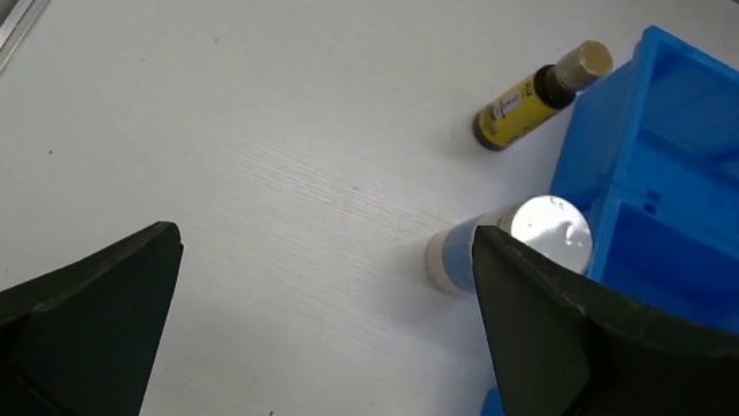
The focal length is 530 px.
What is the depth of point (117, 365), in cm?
11.1
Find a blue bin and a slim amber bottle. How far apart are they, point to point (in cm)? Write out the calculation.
Blue bin: at (669, 164), depth ≈ 53.8 cm
Slim amber bottle: at (530, 104), depth ≈ 41.7 cm
Gap across the image ≈ 19.4 cm
Depth gap = 53.8 - 41.7 = 12.1 cm
Distance = √(gap across the image² + depth gap²) = √(19.4² + 12.1²) = 22.9 cm
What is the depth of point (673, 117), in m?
0.51
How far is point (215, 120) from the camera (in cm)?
45.2
